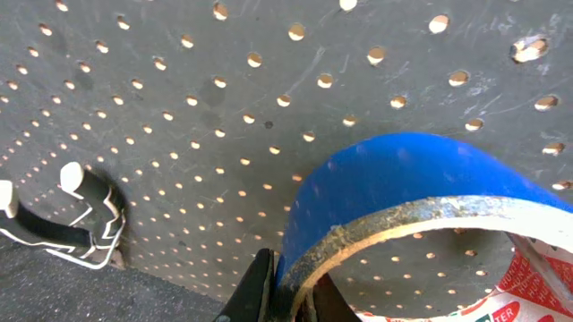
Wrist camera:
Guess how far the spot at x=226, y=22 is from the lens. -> 10.1 centimetres
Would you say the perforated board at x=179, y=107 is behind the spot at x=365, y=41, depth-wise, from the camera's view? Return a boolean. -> true
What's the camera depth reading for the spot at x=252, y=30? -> 10.0 centimetres
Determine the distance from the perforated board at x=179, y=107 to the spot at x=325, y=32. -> 7.3 centimetres
